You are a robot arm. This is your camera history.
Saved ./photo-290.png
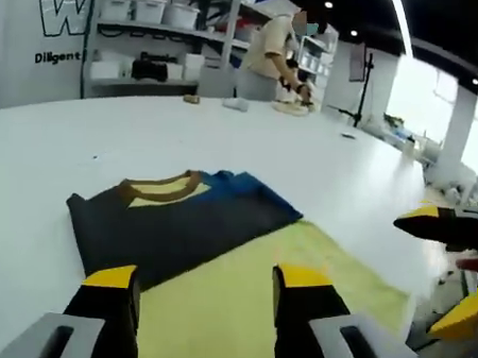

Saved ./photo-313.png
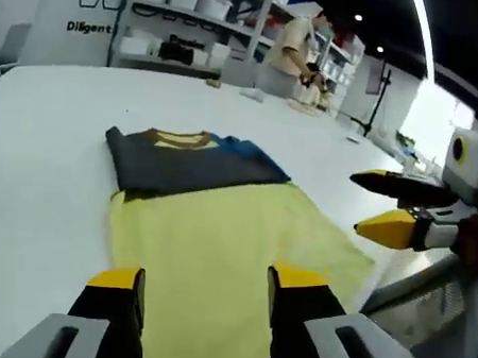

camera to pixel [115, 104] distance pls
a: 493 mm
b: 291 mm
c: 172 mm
a
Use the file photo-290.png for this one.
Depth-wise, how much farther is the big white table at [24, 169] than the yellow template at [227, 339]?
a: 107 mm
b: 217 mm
a
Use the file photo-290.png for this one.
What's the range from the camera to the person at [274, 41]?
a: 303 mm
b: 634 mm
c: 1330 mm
c
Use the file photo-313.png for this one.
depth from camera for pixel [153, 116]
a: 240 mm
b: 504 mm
b
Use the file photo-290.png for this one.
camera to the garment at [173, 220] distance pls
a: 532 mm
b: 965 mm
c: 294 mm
c
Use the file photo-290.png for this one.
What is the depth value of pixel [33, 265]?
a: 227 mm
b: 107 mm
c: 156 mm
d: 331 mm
c
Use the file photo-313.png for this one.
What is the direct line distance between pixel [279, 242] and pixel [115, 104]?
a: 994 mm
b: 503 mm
b
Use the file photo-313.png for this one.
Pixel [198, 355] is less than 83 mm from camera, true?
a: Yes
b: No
b
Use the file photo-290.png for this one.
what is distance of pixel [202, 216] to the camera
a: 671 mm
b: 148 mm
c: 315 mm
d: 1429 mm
c
